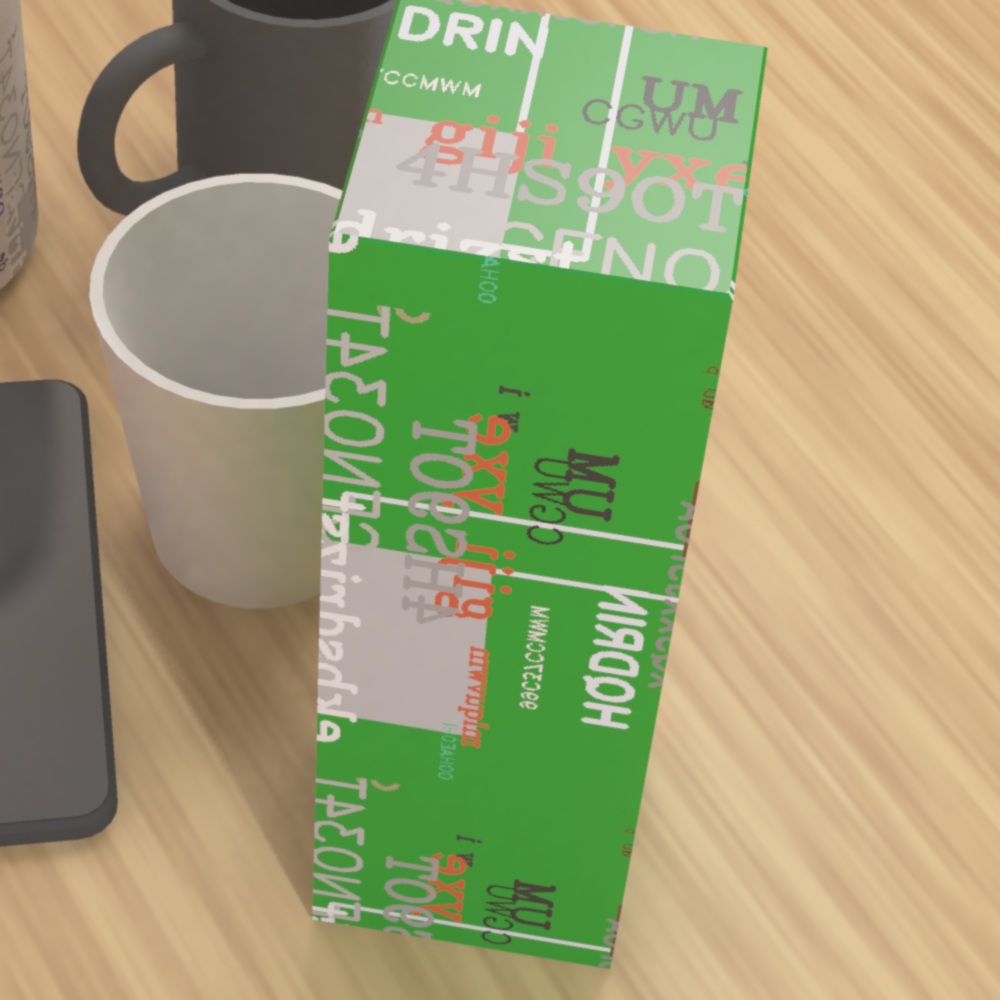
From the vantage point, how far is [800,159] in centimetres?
80.3

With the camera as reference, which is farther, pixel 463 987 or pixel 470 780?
pixel 463 987

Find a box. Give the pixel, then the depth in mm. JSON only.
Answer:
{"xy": [515, 460], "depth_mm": 493}

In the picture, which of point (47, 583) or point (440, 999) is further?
point (47, 583)

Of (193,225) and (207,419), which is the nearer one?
(207,419)

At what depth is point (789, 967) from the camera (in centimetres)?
62.1

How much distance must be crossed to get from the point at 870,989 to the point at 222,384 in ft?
0.731

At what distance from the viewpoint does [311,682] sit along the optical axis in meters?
0.665

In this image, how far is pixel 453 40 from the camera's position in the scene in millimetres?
493

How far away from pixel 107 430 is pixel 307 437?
11.2 centimetres

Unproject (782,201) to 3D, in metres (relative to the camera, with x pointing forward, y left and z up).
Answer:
(0.790, -0.082, 0.087)

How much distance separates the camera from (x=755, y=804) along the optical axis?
65.0 cm

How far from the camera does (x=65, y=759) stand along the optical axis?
2.085 feet

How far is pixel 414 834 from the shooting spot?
0.588 metres

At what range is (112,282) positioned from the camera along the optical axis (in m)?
0.638

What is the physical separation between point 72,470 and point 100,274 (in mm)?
79

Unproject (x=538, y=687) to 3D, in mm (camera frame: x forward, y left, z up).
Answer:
(542, -8, -37)

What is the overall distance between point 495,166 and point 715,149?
40 mm
